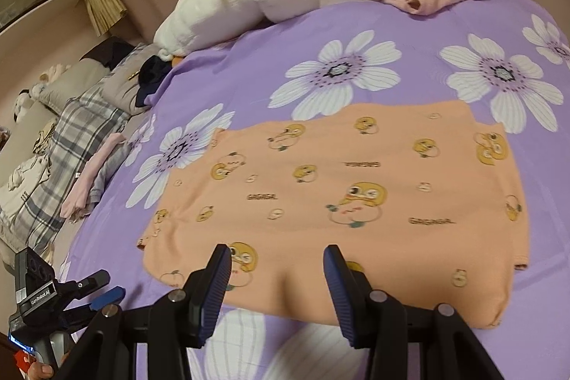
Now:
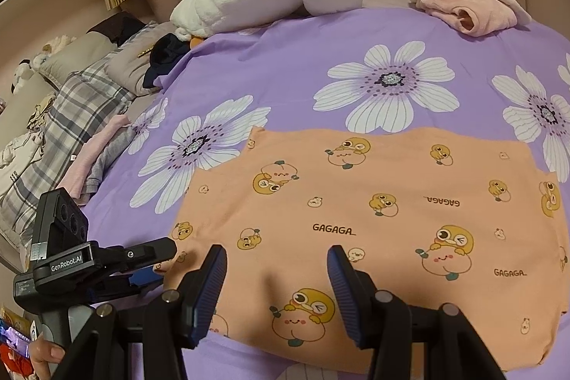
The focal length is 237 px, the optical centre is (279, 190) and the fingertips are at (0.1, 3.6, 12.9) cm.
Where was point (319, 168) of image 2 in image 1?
[262, 153]
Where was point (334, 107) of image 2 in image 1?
[285, 102]
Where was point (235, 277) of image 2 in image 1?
[193, 244]
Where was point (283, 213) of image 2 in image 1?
[229, 191]
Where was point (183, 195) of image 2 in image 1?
[164, 190]
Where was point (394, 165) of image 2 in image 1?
[321, 141]
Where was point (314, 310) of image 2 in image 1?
[243, 261]
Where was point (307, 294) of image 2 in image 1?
[237, 247]
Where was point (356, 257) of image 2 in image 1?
[276, 215]
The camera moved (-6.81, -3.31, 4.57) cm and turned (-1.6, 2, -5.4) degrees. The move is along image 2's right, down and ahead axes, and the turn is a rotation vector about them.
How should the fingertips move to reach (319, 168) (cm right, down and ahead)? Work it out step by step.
Same point in image 1: (262, 153)
Lens distortion: small
With the camera's turn undone = (262, 153) rotated by (1.6, -2, 5.4) degrees = (257, 144)
Disparity in x = 257 - 319 = -62 px
Pixels from centre = 257 - 279 = -22 px
Depth = (focal length × move right - pixels from centre × move ahead) / disparity = (237 × (-6.81) - (-22) × 4.57) / (-62) = (-1613.97 - (-100.54)) / (-62) = -1513.43 / (-62) = 24.4 cm
Right of the camera ≈ 4.2 cm
Down from the camera ≈ -2.4 cm
From the fingertips = (right, down, depth) - fingertips = (4.2, -2.4, 24.4) - (0.1, 3.6, 12.9) = (4.1, -6.0, 11.5) cm
Would closing now pinch that exact spot? no
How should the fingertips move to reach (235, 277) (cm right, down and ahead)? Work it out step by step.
Same point in image 1: (193, 244)
Lens distortion: too large to triangulate
Depth ≈ 19.6 cm
Right of the camera ≈ -3.9 cm
Down from the camera ≈ 7.6 cm
From the fingertips = (right, down, depth) - fingertips = (-3.9, 7.6, 19.6) - (0.1, 3.6, 12.9) = (-4.0, 4.0, 6.7) cm
Would closing now pinch that exact spot? no
